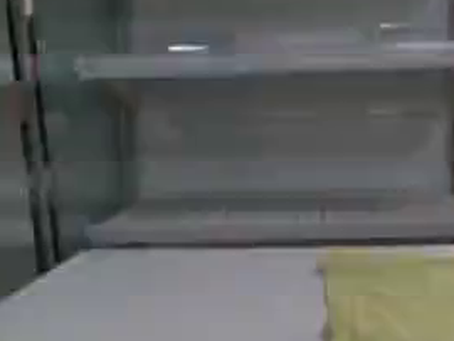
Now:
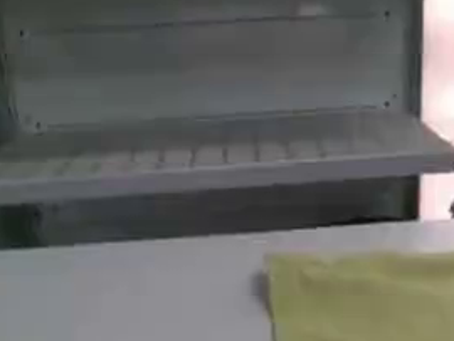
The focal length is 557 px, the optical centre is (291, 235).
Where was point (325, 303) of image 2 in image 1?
[357, 277]
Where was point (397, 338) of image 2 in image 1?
[396, 290]
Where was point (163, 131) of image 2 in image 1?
[251, 200]
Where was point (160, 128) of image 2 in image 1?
[248, 198]
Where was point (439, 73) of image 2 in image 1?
out of view
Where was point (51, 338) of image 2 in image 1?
[196, 285]
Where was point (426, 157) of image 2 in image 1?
out of view
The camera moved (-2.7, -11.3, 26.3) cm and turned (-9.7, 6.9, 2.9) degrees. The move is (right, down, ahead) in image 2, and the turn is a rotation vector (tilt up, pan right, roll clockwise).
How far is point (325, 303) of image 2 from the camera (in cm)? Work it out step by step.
Same point in image 1: (357, 277)
Lens distortion: small
Without the rotation = (357, 277) rotated by (9.7, -6.9, -2.9) degrees = (289, 181)
Disparity in y = 181 − 303 = -122 px
Pixels from centre = 181 − 235 = -54 px
Depth = (focal length × move down − pixels from centre × move ahead) / disparity = (557 × (-11.3) − (-54) × 26.3) / (-122) = (-6294.1 − (-1420.2)) / (-122) = -4873.9 / (-122) = 39.9 cm
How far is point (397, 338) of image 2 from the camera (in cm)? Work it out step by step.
Same point in image 1: (396, 290)
Lens distortion: small
Without the rotation = (396, 290) rotated by (9.7, -6.9, -2.9) degrees = (328, 192)
Disparity in y = 192 − 338 = -146 px
Pixels from centre = 192 − 235 = -43 px
Depth = (focal length × move down − pixels from centre × move ahead) / disparity = (557 × (-11.3) − (-43) × 26.3) / (-146) = (-6294.1 − (-1130.9)) / (-146) = -5163.2 / (-146) = 35.4 cm
